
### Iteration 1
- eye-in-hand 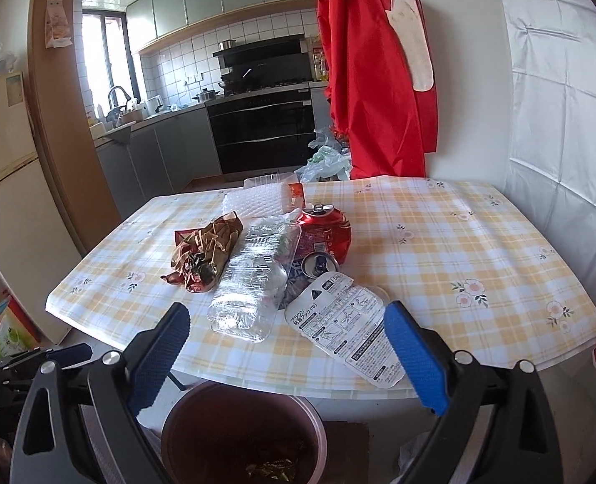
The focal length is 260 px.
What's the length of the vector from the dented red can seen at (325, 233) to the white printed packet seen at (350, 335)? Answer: Approximately 0.18 m.

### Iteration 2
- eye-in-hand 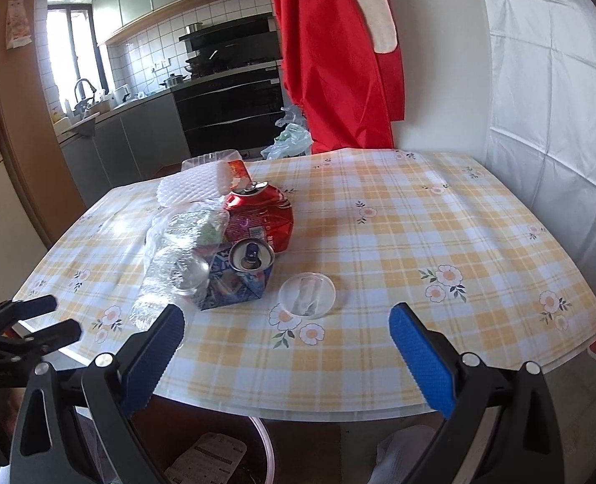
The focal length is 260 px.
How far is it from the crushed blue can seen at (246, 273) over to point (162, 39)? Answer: Straight line: 2.88 m.

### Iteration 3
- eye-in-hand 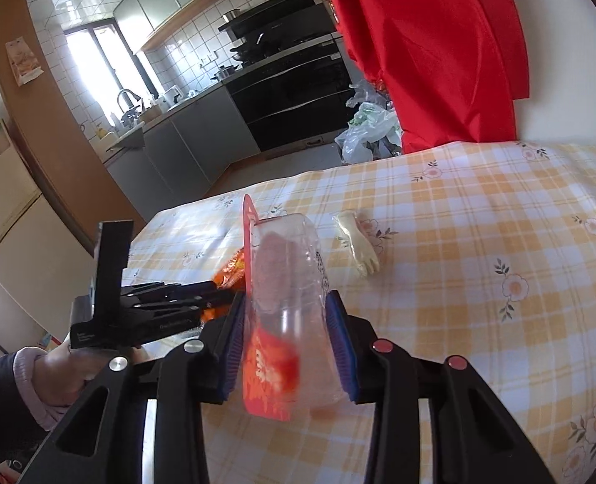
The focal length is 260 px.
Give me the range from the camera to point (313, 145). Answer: Looks like 1.89 m.
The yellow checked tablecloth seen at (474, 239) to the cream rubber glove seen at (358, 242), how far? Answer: Roughly 0.14 m.
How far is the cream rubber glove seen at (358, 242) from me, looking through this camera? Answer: Maybe 0.28 m.
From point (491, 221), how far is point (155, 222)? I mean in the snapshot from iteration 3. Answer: Looks like 0.79 m.
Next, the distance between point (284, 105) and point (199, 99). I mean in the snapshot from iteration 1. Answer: It comes to 1.01 m.
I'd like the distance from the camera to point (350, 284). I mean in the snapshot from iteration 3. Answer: Point (350, 284) sits about 0.27 m away.
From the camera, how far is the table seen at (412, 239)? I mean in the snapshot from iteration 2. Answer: I'd estimate 0.35 m.
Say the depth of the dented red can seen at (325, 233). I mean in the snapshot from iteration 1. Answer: It's 0.41 m away.
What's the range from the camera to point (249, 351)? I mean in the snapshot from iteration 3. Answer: That's 0.11 m.
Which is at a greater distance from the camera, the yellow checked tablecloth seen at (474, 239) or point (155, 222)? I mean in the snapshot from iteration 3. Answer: Probably point (155, 222).
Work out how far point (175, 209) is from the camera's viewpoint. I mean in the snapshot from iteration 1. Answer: Somewhere near 0.73 m.
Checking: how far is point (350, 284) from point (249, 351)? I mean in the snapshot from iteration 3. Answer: Straight line: 0.17 m.
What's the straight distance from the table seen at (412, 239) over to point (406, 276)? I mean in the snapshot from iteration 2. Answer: Best guess: 0.08 m.
